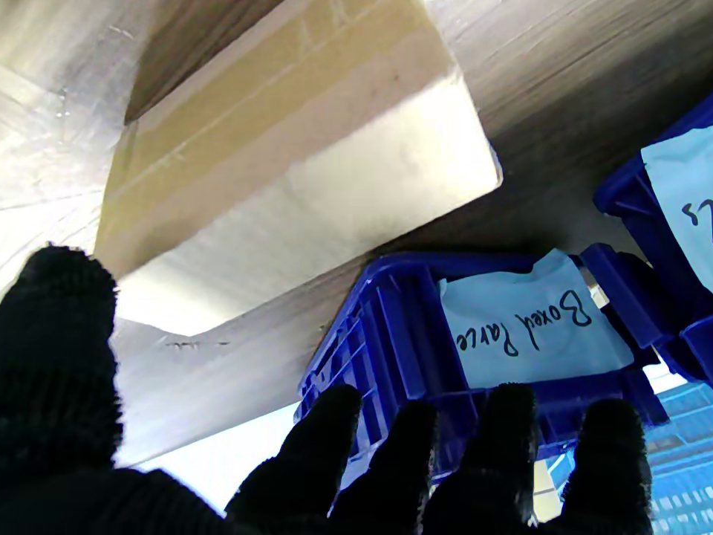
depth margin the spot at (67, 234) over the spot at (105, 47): 7.3 centimetres
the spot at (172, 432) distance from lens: 59.3 centimetres
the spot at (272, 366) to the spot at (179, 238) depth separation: 31.5 centimetres
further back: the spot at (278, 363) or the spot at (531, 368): The spot at (278, 363)
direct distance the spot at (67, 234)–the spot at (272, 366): 25.2 centimetres
